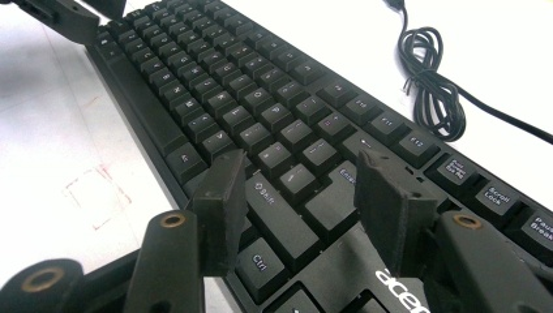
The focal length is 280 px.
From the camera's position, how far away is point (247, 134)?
15.9 cm

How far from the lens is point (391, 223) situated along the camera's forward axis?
0.074m

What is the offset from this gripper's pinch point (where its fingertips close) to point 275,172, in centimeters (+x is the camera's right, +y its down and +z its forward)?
(-0.9, 0.2, 3.3)

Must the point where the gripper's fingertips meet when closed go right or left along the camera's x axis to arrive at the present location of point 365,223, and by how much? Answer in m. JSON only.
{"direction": "right", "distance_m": 0.020}

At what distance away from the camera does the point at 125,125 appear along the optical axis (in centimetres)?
20.3

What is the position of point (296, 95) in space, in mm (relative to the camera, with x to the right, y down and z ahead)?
(13, -37, 174)

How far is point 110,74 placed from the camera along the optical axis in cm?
22.1

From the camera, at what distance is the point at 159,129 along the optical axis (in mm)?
172

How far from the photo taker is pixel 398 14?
0.267 meters

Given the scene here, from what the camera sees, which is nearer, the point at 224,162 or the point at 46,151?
the point at 224,162

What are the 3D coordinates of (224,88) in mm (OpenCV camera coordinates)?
(-35, -46, 193)

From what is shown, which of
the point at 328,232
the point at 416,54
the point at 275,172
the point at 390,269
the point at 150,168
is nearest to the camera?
the point at 390,269

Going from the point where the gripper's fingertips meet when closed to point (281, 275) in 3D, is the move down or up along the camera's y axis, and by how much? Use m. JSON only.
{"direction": "down", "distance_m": 0.042}

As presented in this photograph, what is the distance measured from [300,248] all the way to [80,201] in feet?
0.444

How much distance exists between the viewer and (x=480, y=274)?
51 mm

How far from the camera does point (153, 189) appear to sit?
0.168 m

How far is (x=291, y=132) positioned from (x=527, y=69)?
0.190 meters

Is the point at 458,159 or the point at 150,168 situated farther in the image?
the point at 150,168

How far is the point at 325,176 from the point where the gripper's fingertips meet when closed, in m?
0.033

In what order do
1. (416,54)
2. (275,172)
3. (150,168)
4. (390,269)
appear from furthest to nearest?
(416,54) > (150,168) > (275,172) > (390,269)

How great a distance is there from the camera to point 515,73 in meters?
0.205

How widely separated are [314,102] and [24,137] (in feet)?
0.687

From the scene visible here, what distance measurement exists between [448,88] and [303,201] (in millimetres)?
116

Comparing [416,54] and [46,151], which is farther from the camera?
[416,54]

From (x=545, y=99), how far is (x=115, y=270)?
0.842ft

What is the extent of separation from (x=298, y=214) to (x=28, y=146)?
0.199 metres

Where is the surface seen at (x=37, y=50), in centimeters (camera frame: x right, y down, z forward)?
(-23.7, -10.5, 27.9)
